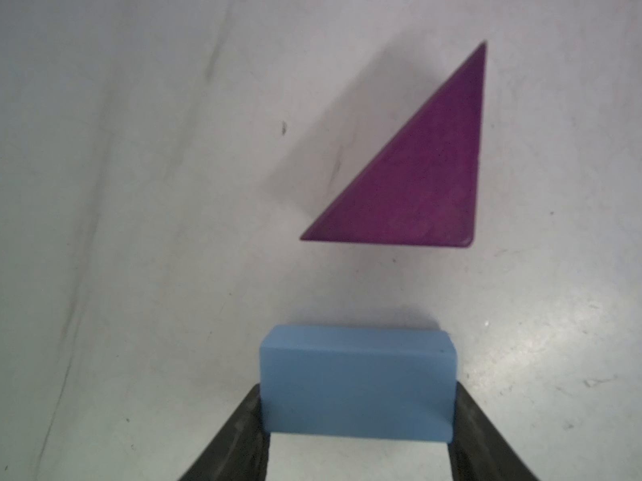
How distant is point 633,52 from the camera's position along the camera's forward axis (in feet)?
0.21

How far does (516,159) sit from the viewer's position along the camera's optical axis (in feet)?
0.24

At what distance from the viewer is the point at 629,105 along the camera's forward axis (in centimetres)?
6.5

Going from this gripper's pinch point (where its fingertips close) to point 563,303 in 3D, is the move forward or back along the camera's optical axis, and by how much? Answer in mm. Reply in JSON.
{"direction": "back", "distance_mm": 17}

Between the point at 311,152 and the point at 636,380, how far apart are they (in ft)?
0.41

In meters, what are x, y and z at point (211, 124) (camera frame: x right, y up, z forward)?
(-0.036, 0.036, 0.094)

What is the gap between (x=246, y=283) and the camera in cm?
10.0

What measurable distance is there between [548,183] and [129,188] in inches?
5.46

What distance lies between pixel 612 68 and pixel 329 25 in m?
0.08

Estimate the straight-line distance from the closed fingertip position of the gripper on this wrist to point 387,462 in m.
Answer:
0.03

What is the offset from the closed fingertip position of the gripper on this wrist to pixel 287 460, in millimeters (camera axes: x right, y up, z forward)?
(-24, -31, 13)

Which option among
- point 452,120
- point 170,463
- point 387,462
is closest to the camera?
point 452,120

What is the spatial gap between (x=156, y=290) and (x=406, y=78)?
0.364 feet

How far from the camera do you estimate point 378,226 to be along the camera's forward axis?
0.06 metres

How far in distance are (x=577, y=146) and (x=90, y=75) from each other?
15.6cm

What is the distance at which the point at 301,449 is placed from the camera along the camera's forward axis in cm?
10.6

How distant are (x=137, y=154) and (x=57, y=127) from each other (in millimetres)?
32

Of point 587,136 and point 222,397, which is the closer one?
point 587,136

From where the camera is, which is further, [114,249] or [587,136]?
[114,249]

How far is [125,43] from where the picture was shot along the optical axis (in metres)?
0.10

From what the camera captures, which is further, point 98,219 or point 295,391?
point 98,219

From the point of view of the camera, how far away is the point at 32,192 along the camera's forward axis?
0.372 ft

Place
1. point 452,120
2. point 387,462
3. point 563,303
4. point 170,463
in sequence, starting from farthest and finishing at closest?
point 170,463
point 387,462
point 563,303
point 452,120

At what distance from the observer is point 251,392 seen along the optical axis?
9.1 centimetres

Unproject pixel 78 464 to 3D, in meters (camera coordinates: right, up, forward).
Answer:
(-0.106, -0.093, 0.132)

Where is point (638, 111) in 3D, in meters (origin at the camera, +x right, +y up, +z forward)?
(0.087, 0.033, 0.065)

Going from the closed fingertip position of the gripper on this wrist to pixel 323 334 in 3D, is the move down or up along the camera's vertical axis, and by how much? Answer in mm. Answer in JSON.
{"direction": "up", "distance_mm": 22}
